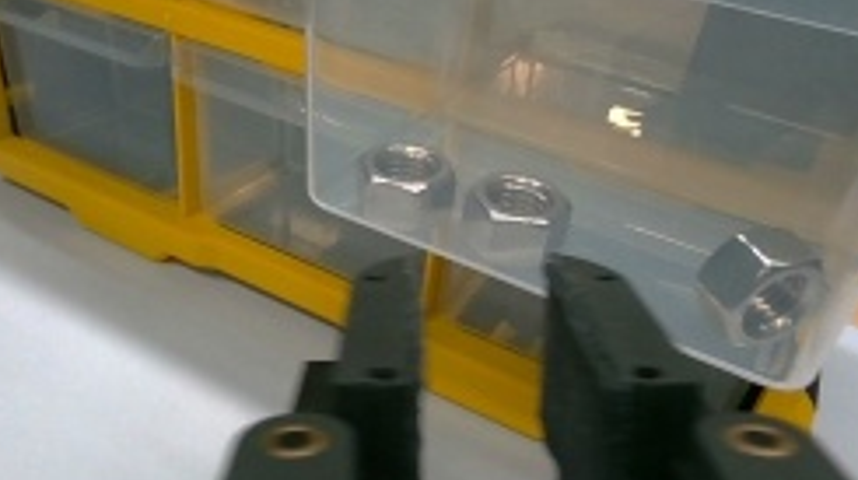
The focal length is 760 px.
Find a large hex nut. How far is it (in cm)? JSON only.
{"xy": [407, 180], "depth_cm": 16.4}
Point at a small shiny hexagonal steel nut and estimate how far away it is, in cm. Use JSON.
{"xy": [761, 285], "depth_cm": 14.1}
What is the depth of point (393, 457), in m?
0.079
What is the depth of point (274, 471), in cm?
6.6
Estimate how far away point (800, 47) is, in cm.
11.6
